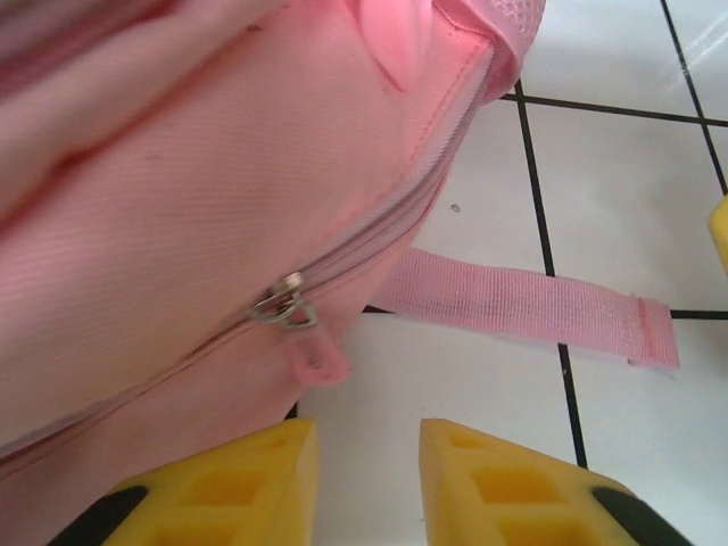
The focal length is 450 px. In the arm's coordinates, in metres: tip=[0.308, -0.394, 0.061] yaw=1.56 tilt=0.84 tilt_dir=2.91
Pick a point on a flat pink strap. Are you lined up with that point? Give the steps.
Flat pink strap: at (524, 309)
Spot straight below the gripper: (329, 439)
Error right in the image ≈ 0.073 m
Error up in the image ≈ 0.046 m
Image right, in the arm's axes = (cos(yaw), sin(yaw)) = (cos(1.56), sin(1.56)) = (0.011, 1.000)
Image up, in the arm's axes = (-sin(yaw), cos(yaw)) = (-1.000, 0.011)
Move = error right · image right + error up · image up = 0.073 · (0.011, 1.000) + 0.046 · (-1.000, 0.011) = (-0.045, 0.074) m
Goal = tip + move = (0.308, -0.394) + (-0.045, 0.074) = (0.263, -0.320) m
Length of the move = √((-0.045)² + 0.074²) = 0.087 m
Lined up (within 0.02 m)? 0.087 ≥ 0.02, so no
